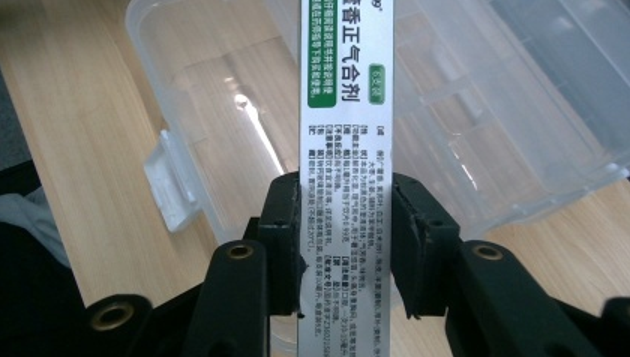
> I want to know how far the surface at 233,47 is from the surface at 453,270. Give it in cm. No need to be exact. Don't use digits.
Thirty-nine centimetres.
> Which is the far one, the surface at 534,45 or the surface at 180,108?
The surface at 534,45.
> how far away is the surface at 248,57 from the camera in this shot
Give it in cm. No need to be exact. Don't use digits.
Thirty-nine centimetres.
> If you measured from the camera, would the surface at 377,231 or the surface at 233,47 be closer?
The surface at 377,231.
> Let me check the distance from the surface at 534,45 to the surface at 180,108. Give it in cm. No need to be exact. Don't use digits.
Forty-eight centimetres.
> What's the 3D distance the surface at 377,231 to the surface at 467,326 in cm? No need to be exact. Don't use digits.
Three centimetres.
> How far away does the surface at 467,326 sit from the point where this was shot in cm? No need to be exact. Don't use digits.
Seven centimetres.
